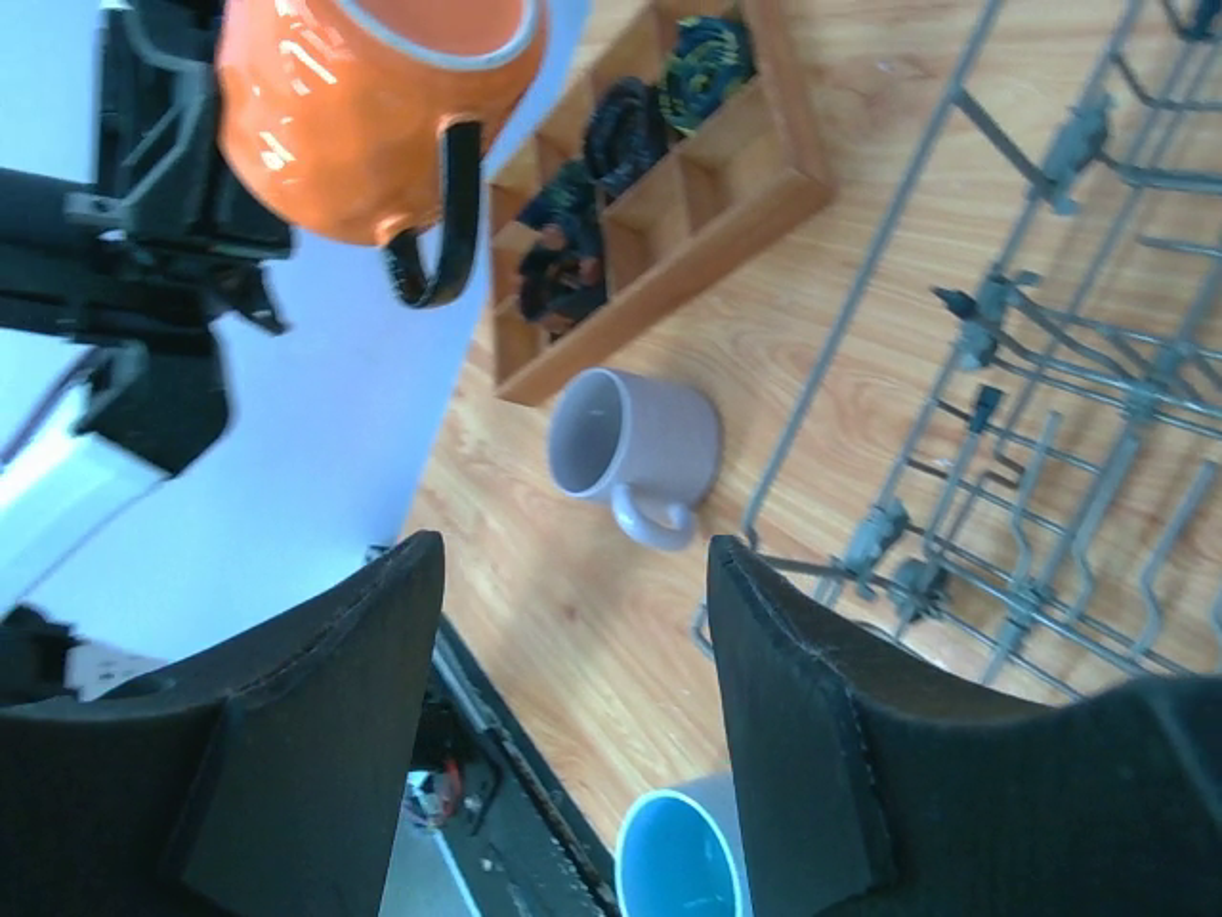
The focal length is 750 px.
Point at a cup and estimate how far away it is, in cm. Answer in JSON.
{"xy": [634, 440], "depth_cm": 48.3}
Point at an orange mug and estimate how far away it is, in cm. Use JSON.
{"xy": [363, 106], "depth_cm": 19.8}
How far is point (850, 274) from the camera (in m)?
0.472
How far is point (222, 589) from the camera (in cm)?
88.2
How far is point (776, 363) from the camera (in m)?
0.506
